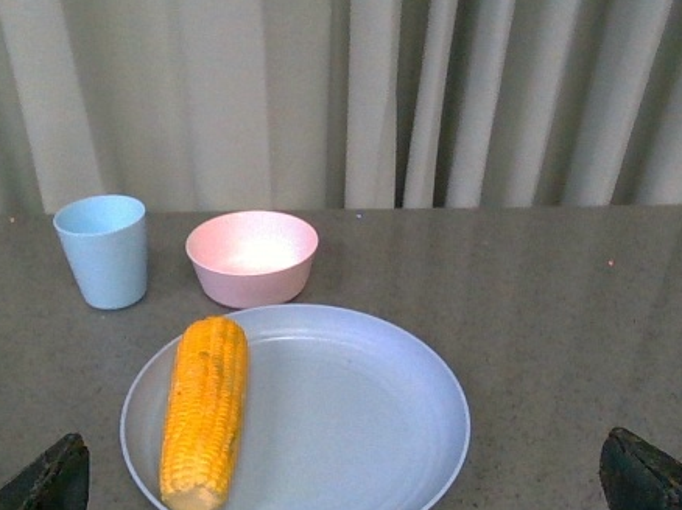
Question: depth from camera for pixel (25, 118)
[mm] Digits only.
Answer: 650

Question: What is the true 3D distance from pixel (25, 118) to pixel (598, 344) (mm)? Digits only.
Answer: 604

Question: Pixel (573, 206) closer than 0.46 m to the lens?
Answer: No.

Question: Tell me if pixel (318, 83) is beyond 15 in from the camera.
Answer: Yes.

